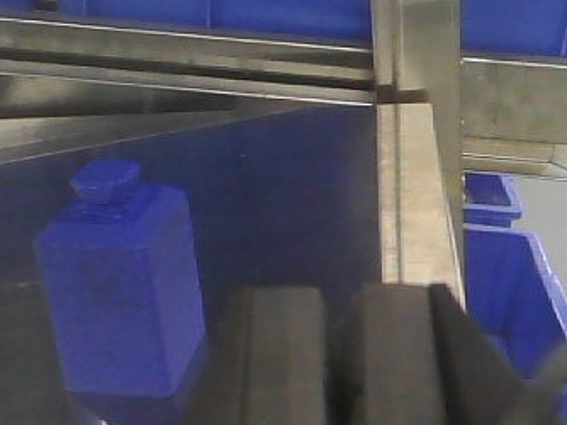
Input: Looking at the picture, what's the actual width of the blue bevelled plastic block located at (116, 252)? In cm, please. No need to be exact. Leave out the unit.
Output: 6
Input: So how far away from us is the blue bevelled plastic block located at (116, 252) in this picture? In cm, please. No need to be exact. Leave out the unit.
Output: 30
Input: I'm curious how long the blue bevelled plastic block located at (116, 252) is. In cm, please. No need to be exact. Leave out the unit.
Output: 9
